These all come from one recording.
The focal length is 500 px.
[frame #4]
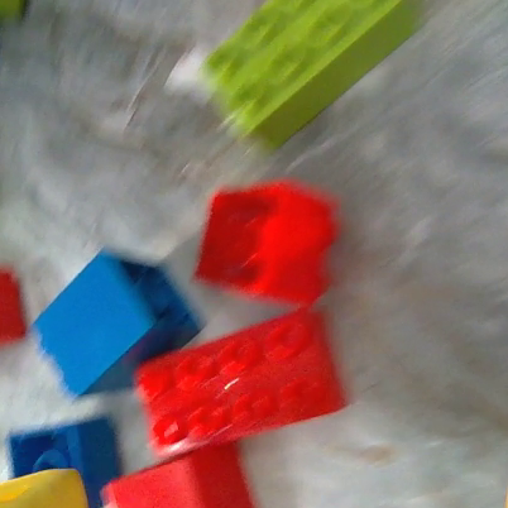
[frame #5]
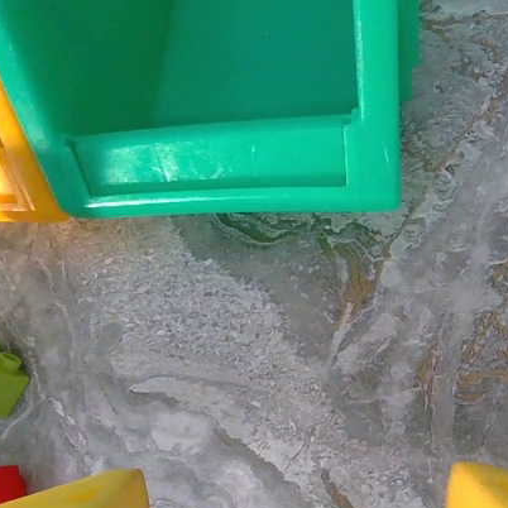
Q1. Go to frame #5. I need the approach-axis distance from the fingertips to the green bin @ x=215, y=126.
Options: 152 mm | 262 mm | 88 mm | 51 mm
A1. 88 mm

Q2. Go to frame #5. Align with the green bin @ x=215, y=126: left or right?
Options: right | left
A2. left

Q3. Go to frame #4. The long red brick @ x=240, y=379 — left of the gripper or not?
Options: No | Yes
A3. Yes

